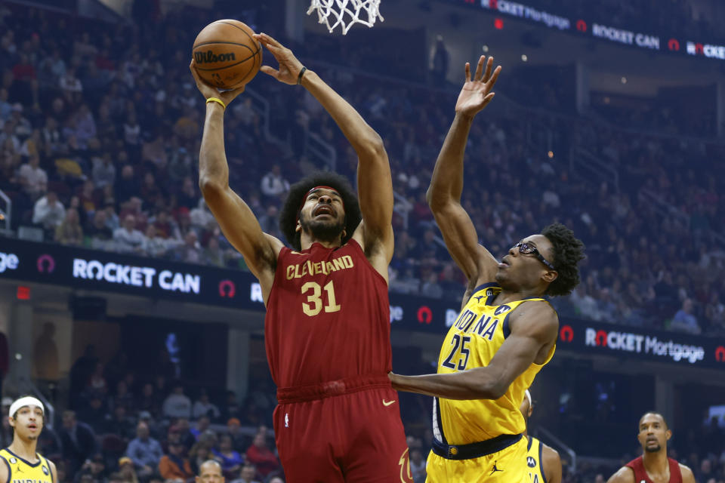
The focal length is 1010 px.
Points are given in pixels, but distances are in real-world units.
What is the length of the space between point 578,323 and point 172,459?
862cm

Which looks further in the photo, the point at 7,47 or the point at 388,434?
the point at 7,47

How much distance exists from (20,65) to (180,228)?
13.8ft

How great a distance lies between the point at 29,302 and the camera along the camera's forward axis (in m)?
15.9

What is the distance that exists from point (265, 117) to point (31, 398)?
12364 mm

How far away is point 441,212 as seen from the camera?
5.27 m

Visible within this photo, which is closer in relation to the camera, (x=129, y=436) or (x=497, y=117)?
(x=129, y=436)

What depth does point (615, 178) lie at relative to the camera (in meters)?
25.6

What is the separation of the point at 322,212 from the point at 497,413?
1.34 meters

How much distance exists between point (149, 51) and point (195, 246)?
594 cm

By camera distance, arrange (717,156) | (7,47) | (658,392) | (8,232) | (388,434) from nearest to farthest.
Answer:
(388,434)
(8,232)
(7,47)
(658,392)
(717,156)

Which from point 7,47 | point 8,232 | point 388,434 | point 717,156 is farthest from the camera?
point 717,156

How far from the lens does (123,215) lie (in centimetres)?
1511

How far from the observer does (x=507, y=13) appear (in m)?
24.5

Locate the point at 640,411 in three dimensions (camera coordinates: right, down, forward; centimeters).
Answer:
(622, 380, 2261)

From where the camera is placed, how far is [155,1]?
2103 centimetres

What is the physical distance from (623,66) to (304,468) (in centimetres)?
2621

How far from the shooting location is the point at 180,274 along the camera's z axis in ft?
48.7

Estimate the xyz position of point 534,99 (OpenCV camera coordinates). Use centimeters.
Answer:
(452, -374, 2661)

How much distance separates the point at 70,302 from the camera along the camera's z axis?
15.8 m

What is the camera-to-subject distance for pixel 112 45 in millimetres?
19094

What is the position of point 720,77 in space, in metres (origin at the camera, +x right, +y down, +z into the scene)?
(10.18, -4.67, 28.80)
